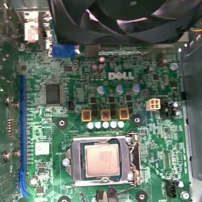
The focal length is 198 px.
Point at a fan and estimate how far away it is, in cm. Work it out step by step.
Location: (133, 14)
Edge pixels: (53, 18), (199, 18)
Size in the image = 199 - 53 = 146 px
Physical size ≈ 9.3 cm
Distance = focal length * physical size / size in the image = 198 * 9.3 / 146 = 12.6 cm
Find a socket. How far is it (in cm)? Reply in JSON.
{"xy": [103, 161], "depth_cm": 18.9}
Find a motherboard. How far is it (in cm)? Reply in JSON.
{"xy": [84, 93], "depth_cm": 20.1}
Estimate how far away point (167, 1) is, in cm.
14.2
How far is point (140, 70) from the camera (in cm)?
20.8
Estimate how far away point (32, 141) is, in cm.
19.2
